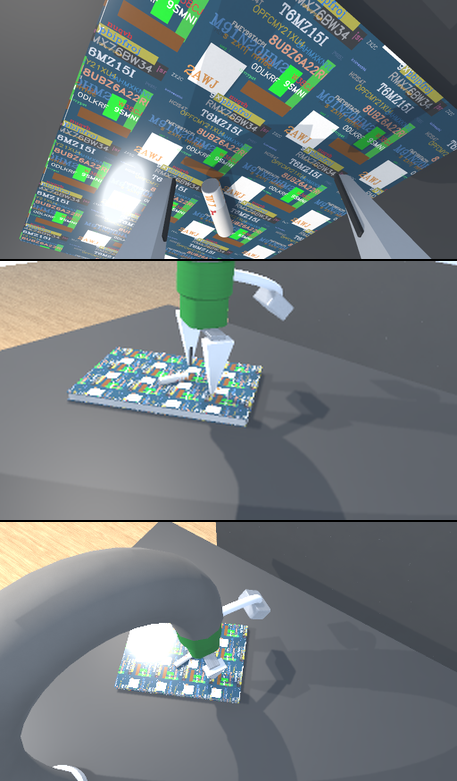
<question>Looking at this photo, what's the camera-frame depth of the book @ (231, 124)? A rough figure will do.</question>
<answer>12cm</answer>
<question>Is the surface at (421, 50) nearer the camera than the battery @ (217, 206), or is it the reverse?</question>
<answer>the surface at (421, 50)</answer>
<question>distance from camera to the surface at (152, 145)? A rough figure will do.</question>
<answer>13cm</answer>
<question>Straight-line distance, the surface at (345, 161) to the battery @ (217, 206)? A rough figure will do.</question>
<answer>7cm</answer>
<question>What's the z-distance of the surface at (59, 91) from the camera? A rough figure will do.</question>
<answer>13cm</answer>
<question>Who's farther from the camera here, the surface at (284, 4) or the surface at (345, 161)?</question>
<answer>the surface at (345, 161)</answer>
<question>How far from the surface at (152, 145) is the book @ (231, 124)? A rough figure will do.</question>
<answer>4cm</answer>
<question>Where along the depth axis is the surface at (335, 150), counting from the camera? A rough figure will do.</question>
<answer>13cm</answer>
